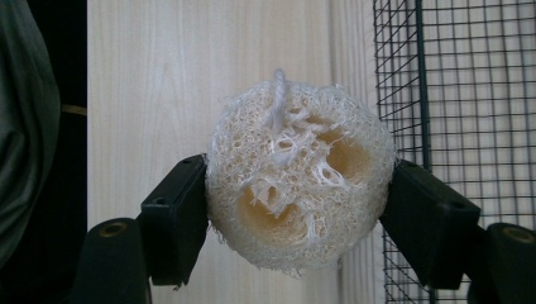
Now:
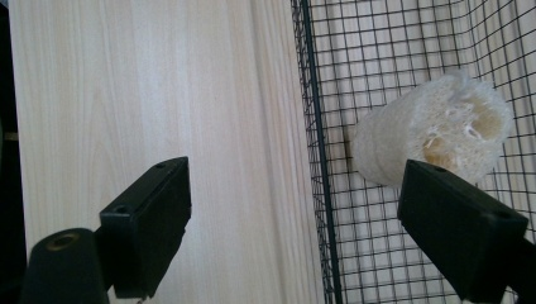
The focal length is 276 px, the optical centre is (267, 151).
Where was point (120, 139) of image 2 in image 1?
[188, 113]
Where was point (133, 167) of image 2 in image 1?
[198, 142]
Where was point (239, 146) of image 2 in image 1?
hidden
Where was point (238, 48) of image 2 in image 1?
[313, 29]
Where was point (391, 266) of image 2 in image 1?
hidden
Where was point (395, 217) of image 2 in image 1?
hidden
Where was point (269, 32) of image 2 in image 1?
[346, 15]
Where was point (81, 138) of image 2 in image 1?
[148, 109]
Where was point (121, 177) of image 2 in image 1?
[186, 151]
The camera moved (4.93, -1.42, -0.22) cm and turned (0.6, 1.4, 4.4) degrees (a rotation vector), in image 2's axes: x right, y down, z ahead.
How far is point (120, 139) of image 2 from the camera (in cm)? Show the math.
In image 1: (188, 113)
Lens distortion: small
With the camera's turn undone = (188, 113) rotated by (-0.6, -1.4, -4.4) degrees = (178, 122)
Shift in x = 178 - 120 = 58 px
Pixels from centre = 178 - 267 = -89 px
Depth = (focal length * move right - pixels from centre * move ahead) / shift = (276 * 4.93 - (-89) * (-0.22)) / 58 = (1360.68 - 19.58) / 58 = 1341.1 / 58 = 23.1 cm
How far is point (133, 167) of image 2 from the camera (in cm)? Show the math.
In image 1: (198, 142)
Lens distortion: small
With the camera's turn undone = (198, 142) rotated by (-0.6, -1.4, -4.4) degrees = (190, 150)
Shift in x = 190 - 133 = 57 px
Pixels from centre = 190 - 267 = -77 px
Depth = (focal length * move right - pixels from centre * move ahead) / shift = (276 * 4.93 - (-77) * (-0.22)) / 57 = (1360.68 - 16.94) / 57 = 1343.74 / 57 = 23.6 cm
